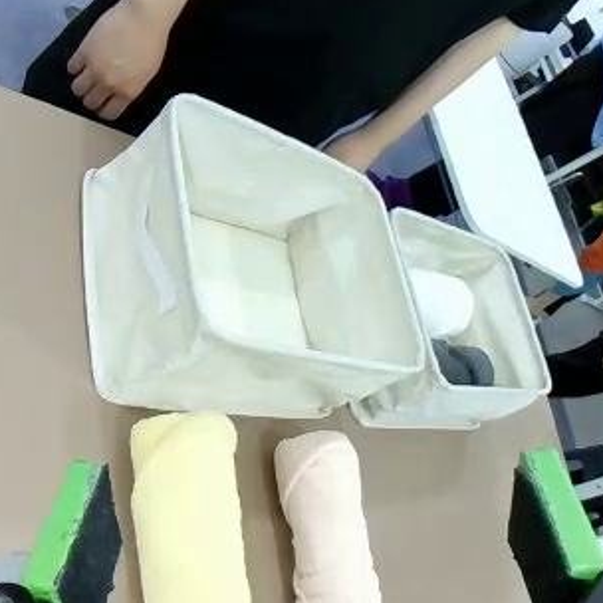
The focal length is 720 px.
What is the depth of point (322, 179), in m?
0.713
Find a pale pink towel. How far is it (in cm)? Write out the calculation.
Pixel: (330, 548)
Edge pixels: (294, 557), (369, 546)
Size in the image = sqrt((369 - 294)^2 + (557 - 546)^2) = 76 px
Real size ≈ 6.5 cm
Depth = focal length * real size / size in the image = 720 * 6.5 / 76 = 61.6 cm
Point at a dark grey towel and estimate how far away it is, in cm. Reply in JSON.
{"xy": [465, 361], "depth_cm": 84.4}
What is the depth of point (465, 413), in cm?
84.1
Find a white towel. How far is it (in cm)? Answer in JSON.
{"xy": [443, 306], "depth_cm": 89.2}
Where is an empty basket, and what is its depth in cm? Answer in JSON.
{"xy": [169, 284], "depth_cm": 51.8}
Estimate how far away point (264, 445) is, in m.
0.653
